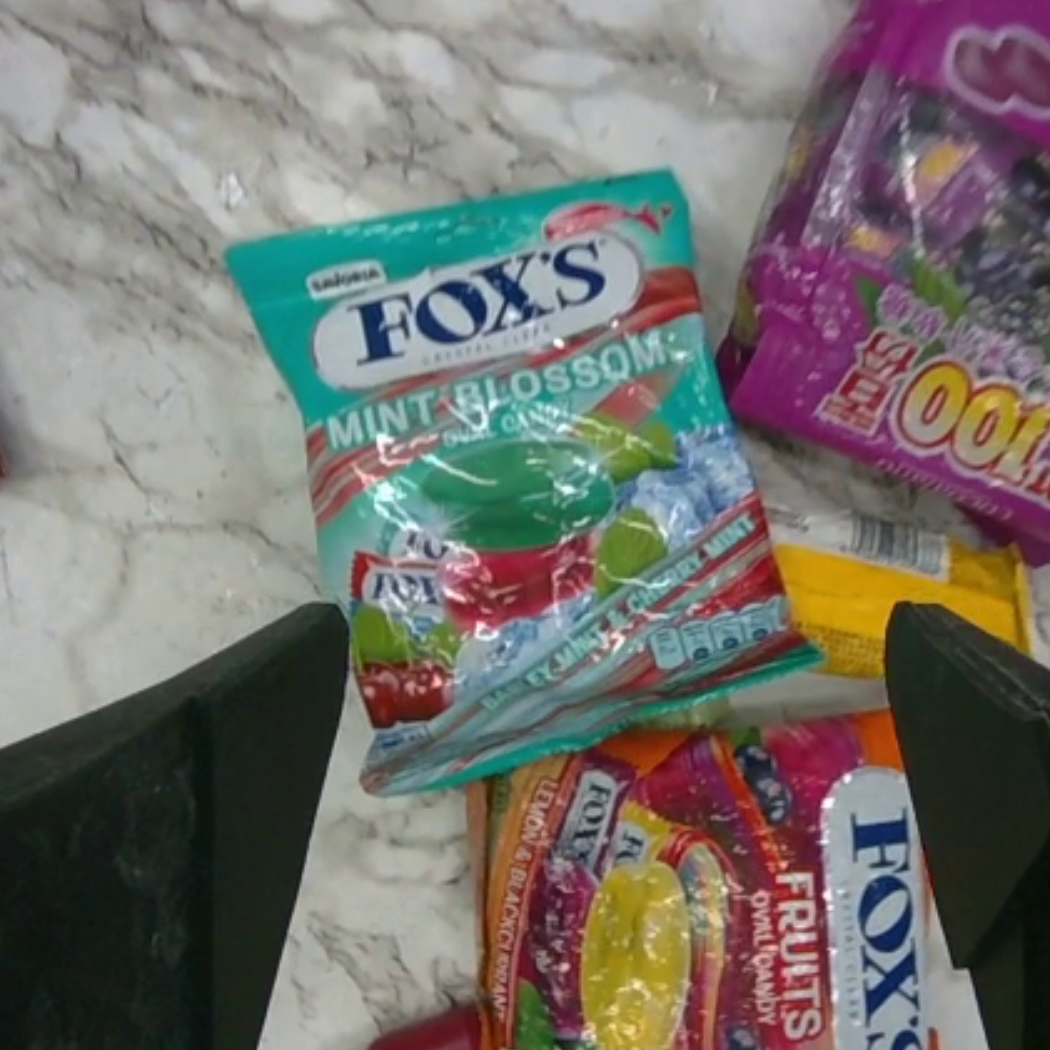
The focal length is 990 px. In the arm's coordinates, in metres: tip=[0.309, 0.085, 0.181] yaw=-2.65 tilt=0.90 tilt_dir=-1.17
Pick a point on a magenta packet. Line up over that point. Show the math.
Magenta packet: pixel (1041, 168)
Spot straight below the gripper: (579, 572)
Error right in the picture ≈ 0.124 m
Error up in the picture ≈ 0.108 m
Picture right, in the arm's axes = (cos(yaw), sin(yaw)) = (cos(-2.65), sin(-2.65)) = (-0.882, -0.472)
Picture up, in the arm's axes = (-sin(yaw), cos(yaw)) = (0.472, -0.882)
Move = error right · picture right + error up · picture up = 0.124 · (-0.882, -0.472) + 0.108 · (0.472, -0.882) = (-0.058, -0.154) m
Goal = tip + move = (0.309, 0.085) + (-0.058, -0.154) = (0.251, -0.069) m
Distance to move = √((-0.058)² + (-0.154)²) = 0.165 m
Lined up already (within 0.02 m)? 0.165 ≥ 0.02, so no
